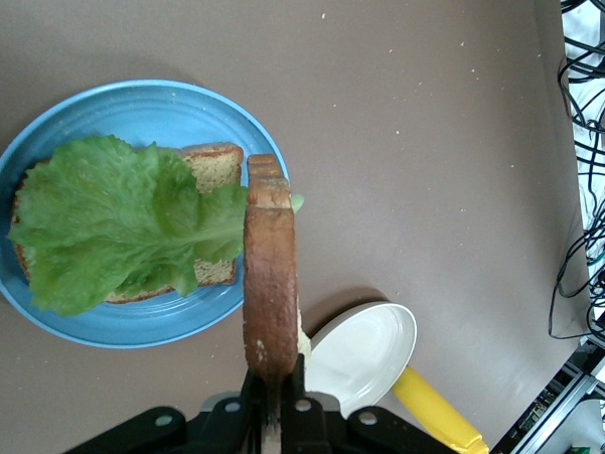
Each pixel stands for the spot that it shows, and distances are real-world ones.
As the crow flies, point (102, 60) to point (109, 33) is 16 millimeters.
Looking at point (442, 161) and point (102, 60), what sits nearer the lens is point (102, 60).
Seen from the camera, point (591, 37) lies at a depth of 489 millimeters.
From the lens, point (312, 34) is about 293 millimeters away.
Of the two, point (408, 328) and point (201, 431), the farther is point (408, 328).
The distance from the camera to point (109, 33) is 227 millimeters.
